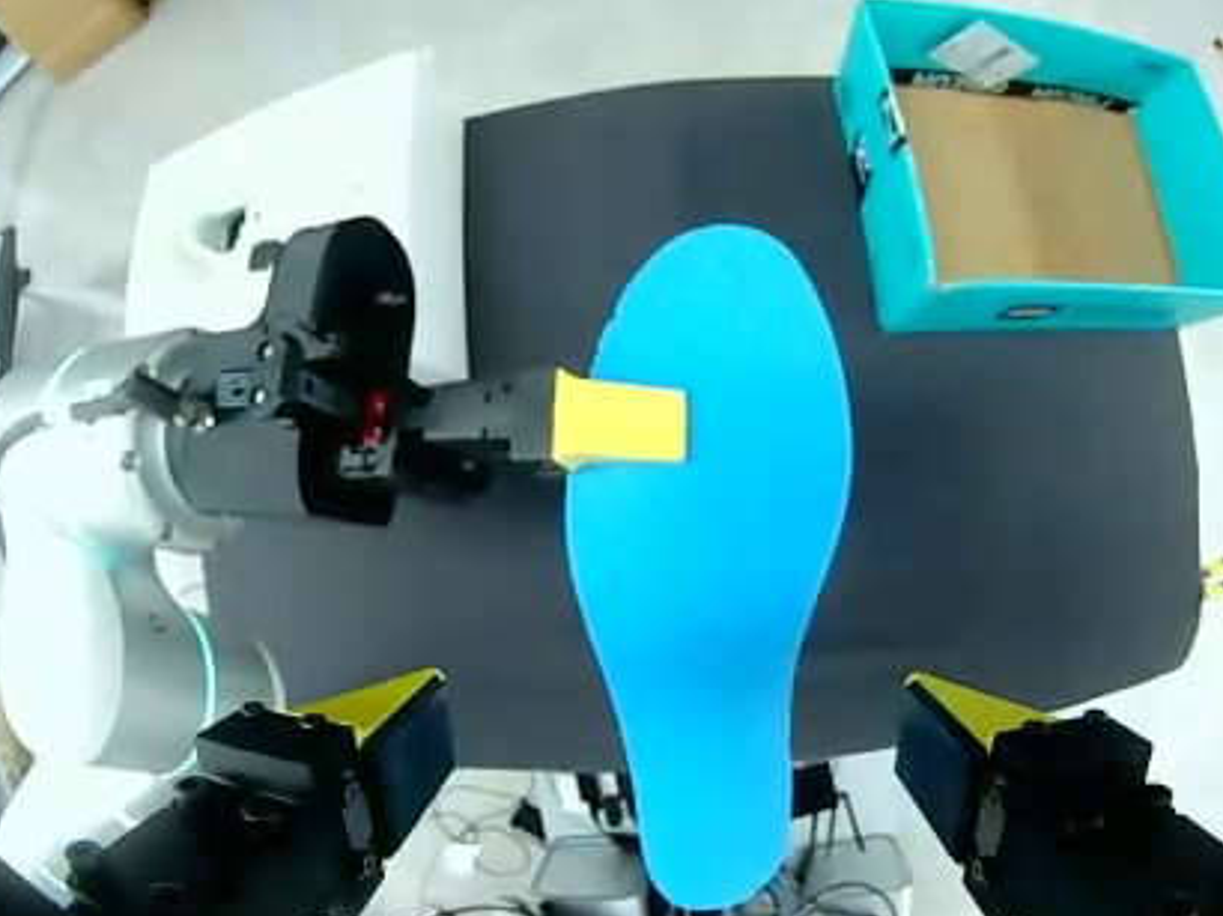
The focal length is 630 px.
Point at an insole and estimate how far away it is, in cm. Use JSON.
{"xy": [714, 565], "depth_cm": 18.6}
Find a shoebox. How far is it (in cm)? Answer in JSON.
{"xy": [911, 207], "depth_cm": 43.2}
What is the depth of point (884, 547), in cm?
57.2
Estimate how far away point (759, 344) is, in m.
0.19
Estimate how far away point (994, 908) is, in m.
0.07
